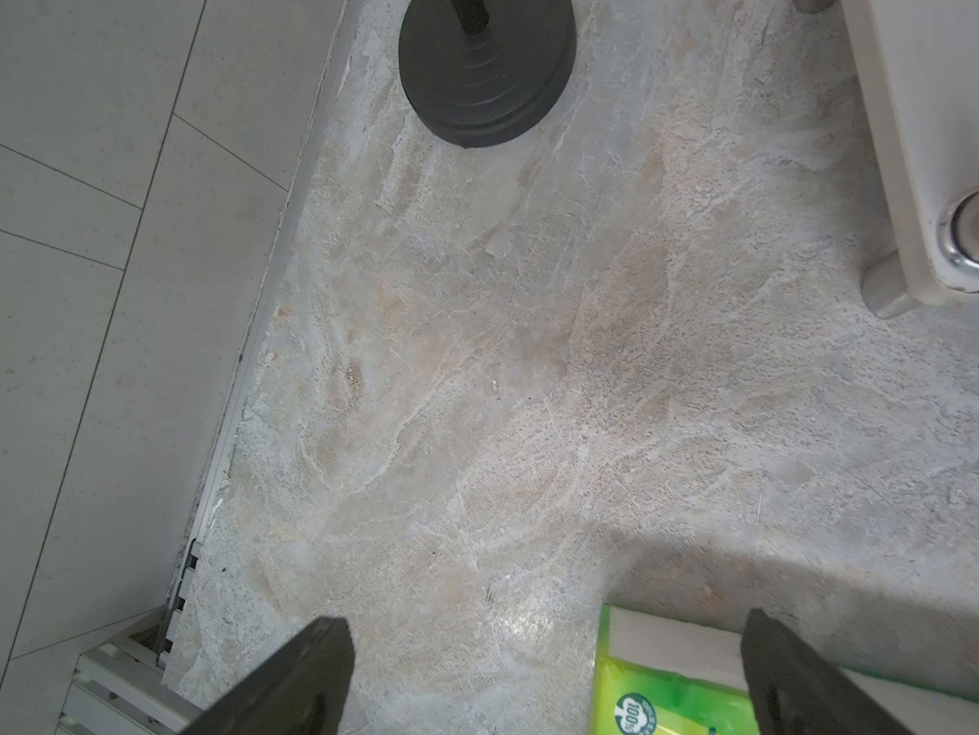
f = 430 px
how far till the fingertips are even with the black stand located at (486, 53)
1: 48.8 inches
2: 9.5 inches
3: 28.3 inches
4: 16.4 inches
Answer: 2
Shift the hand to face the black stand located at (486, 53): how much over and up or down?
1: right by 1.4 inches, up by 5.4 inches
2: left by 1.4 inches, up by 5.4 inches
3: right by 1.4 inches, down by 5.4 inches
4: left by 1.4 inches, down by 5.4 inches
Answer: 2
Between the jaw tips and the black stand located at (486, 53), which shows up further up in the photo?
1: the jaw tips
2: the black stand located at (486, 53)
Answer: 2
